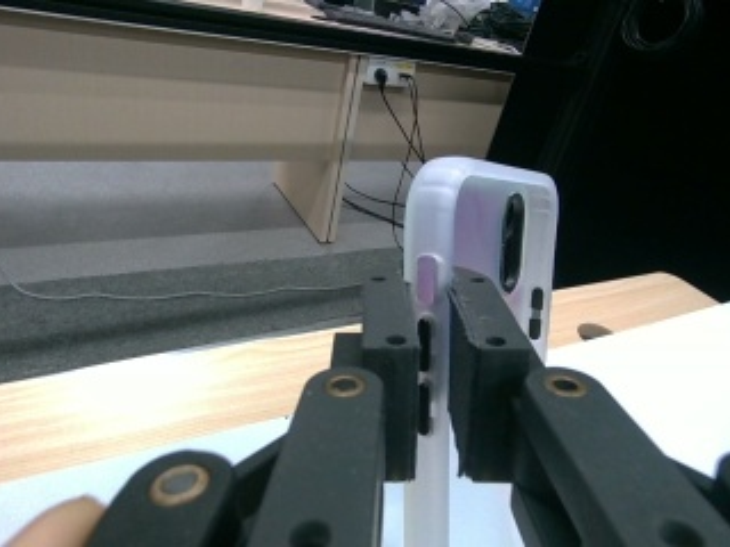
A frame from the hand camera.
How much further from the lens than the case @ (487,245) is point (370,71)? (in m) Answer: approximately 1.41 m
How much further from the lens than point (715,315) is point (206,165)? (in m) Answer: approximately 1.75 m
How much further from the lens than point (555,85) is point (480,23)? (in m) Answer: approximately 0.53 m
How much further from the lens than point (311,39) is point (220,306)? (in m) Answer: approximately 0.27 m
distance from point (715,315) to the case @ (487,245)? (in m) Answer: approximately 0.56 m
How far apart, point to point, are point (206,165) and point (555,85)? (in m) Answer: approximately 1.58 m
How far would I have to move to get from point (480,23) to point (220,306) in a straight line? (in m) Answer: approximately 1.43 m
